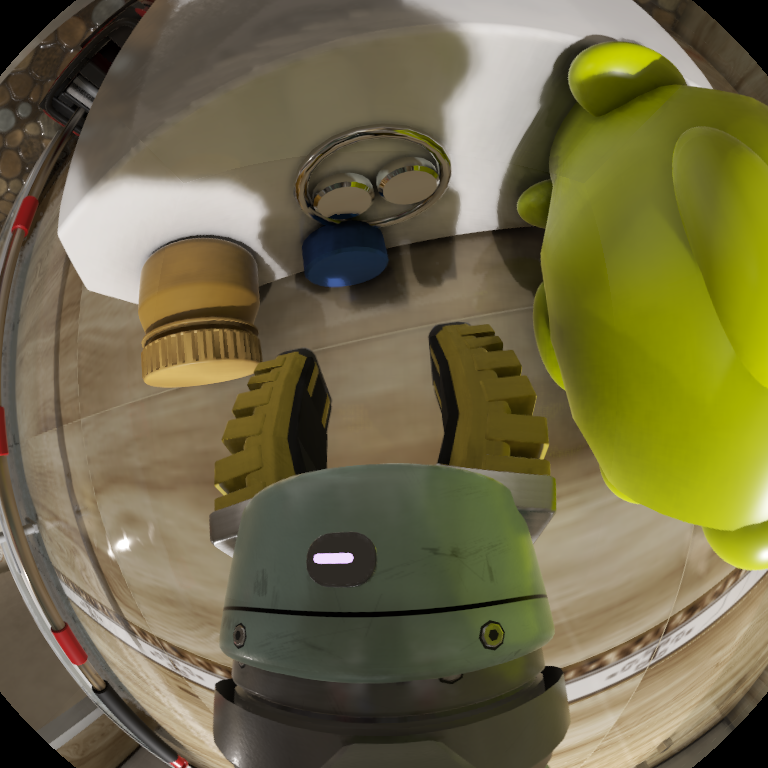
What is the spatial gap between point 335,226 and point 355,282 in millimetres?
42

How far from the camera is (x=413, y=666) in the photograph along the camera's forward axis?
0.02 metres

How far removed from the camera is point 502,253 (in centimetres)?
15.7

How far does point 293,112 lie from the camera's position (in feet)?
0.19

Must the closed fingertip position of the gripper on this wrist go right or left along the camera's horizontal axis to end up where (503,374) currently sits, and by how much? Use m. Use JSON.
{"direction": "right", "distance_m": 0.040}

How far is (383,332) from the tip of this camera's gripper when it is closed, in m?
0.06

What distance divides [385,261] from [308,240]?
40 mm

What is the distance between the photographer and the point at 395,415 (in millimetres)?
165

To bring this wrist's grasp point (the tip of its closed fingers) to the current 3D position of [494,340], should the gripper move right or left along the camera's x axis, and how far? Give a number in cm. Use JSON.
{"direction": "right", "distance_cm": 4.1}

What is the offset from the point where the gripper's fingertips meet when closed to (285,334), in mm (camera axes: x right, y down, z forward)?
(-59, -30, 58)

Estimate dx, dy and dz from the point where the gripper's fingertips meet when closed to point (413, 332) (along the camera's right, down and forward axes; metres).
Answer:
(0.019, -0.028, 0.046)

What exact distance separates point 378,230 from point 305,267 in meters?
0.04

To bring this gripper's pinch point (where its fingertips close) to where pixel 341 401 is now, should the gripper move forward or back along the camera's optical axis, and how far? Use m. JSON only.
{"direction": "forward", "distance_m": 0.052}

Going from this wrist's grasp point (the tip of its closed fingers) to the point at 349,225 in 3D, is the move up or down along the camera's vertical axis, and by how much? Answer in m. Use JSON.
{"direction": "up", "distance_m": 0.073}

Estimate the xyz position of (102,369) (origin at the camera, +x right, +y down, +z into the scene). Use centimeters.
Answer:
(-29.5, -1.5, 21.2)

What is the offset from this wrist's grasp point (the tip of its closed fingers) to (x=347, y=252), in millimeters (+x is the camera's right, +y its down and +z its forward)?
(-14, -59, 7)

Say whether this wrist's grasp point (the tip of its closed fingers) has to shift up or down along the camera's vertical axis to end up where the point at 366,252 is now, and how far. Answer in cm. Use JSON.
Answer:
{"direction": "up", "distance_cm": 6.0}

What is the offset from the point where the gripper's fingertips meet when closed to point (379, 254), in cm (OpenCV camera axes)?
(0.1, -6.1, 1.5)

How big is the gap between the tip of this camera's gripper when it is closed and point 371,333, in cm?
5.8

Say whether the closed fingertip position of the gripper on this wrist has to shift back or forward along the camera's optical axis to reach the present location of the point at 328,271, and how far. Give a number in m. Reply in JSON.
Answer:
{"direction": "forward", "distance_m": 0.022}
